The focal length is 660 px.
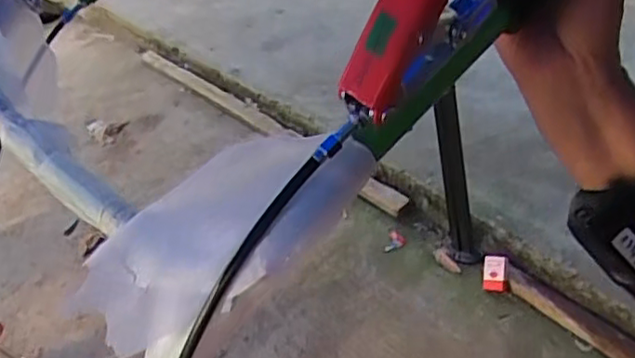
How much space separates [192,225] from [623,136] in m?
0.261

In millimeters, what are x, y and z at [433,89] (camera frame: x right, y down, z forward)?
(63, -48, 356)

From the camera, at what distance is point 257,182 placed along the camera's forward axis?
35.6 cm

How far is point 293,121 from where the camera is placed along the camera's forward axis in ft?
8.357

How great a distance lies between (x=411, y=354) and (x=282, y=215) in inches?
54.28

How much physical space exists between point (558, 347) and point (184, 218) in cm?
143.3

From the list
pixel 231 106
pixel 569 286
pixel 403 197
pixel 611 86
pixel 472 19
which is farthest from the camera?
pixel 231 106

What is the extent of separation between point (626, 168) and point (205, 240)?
0.836 feet

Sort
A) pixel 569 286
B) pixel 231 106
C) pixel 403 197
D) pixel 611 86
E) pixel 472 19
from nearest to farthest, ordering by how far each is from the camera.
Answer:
1. pixel 472 19
2. pixel 611 86
3. pixel 569 286
4. pixel 403 197
5. pixel 231 106

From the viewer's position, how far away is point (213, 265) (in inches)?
13.88

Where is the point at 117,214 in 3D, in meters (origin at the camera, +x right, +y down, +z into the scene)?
(-0.133, 0.024, 0.439)

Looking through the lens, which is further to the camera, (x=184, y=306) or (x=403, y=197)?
(x=403, y=197)

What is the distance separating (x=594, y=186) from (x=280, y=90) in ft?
6.928

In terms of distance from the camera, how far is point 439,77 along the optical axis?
35.2 centimetres

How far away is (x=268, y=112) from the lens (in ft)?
8.466

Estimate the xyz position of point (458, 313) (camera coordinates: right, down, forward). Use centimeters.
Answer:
(36.3, 34.7, 168.9)

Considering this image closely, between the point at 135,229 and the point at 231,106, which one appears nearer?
the point at 135,229

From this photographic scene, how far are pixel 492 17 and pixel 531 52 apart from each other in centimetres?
4.4

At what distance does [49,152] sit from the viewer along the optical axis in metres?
0.521

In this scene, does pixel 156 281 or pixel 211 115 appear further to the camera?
pixel 211 115

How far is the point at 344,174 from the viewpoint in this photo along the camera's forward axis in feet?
1.144

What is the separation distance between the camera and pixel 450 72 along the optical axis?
1.169 ft

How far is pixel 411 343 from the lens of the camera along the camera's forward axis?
1653 mm
